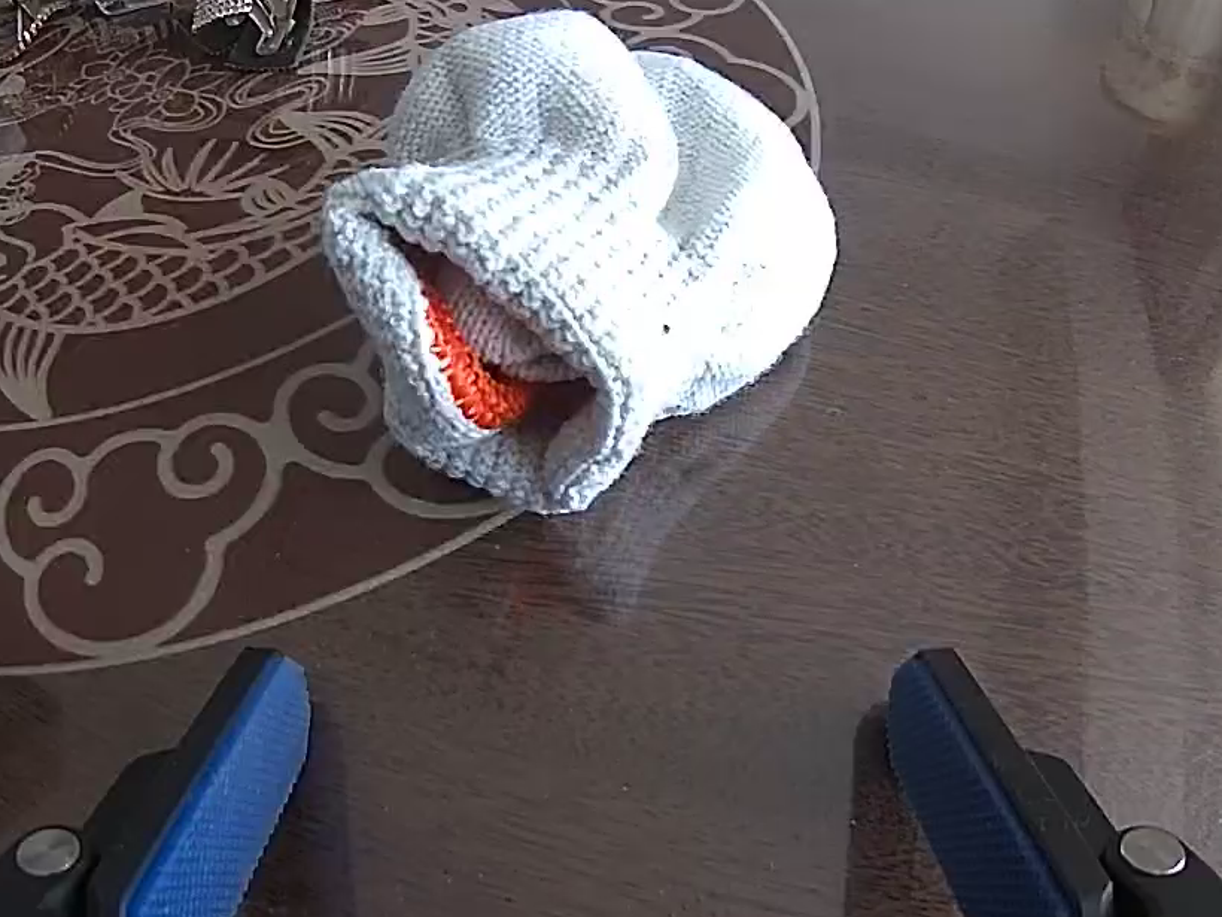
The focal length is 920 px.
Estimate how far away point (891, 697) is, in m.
0.11
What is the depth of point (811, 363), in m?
0.16
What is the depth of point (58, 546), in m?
0.14
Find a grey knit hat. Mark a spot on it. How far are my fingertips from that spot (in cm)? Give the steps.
Where the fingertips would meet: pixel (593, 675), depth ≈ 12.9 cm
Grey knit hat: pixel (589, 266), depth ≈ 11.4 cm
Ahead = object depth - fingertip depth = 11.4 - 12.9 = -1.5 cm
Right of the fingertips ≈ -0.1 cm
Down from the fingertips ≈ -5.6 cm
Total distance = √(ahead² + right² + down²) = √((-1.5)² + (-0.1)² + (-5.6)²) = 5.8 cm
